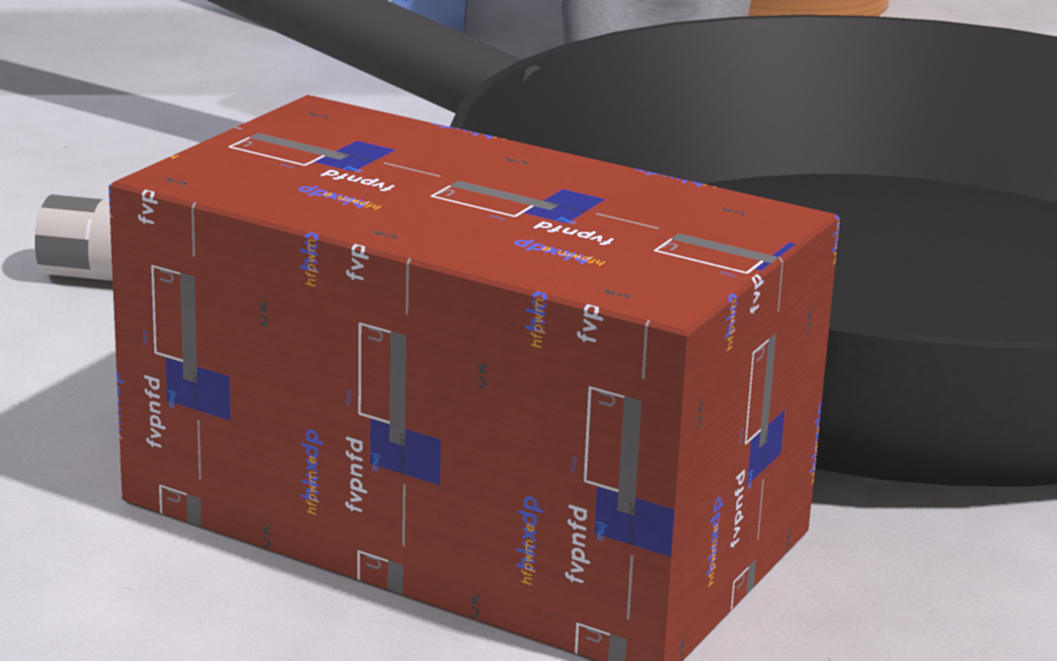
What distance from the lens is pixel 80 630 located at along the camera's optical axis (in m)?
0.435

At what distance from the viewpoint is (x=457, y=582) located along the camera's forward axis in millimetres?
442

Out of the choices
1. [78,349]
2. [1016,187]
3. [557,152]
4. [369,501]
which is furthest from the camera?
[1016,187]

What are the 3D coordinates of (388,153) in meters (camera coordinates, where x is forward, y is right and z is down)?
(0.473, -0.029, -0.037)

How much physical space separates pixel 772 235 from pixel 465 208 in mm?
61

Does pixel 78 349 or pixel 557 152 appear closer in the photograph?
pixel 557 152

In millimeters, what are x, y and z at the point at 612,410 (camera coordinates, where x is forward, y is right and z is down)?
(409, 15, 14)

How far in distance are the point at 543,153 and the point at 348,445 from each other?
0.258 feet

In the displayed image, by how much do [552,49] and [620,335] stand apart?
0.816 feet

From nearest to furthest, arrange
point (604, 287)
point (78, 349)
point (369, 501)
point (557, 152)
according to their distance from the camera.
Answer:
point (604, 287) < point (369, 501) < point (557, 152) < point (78, 349)

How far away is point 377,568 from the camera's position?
0.451 m

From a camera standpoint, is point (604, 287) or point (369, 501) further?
point (369, 501)

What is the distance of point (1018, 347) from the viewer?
0.462 m

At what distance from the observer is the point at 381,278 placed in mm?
425

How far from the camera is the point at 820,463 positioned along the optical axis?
0.505 metres

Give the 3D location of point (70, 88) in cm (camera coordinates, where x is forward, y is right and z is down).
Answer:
(73.1, -14.8, -7.8)

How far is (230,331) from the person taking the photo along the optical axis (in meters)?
0.449

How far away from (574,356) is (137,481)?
0.384 feet

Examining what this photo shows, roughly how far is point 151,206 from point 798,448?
140 millimetres

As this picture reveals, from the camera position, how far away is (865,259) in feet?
2.007

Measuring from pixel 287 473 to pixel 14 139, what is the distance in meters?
0.270

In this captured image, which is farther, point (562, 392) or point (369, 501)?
point (369, 501)

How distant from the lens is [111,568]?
45.7cm
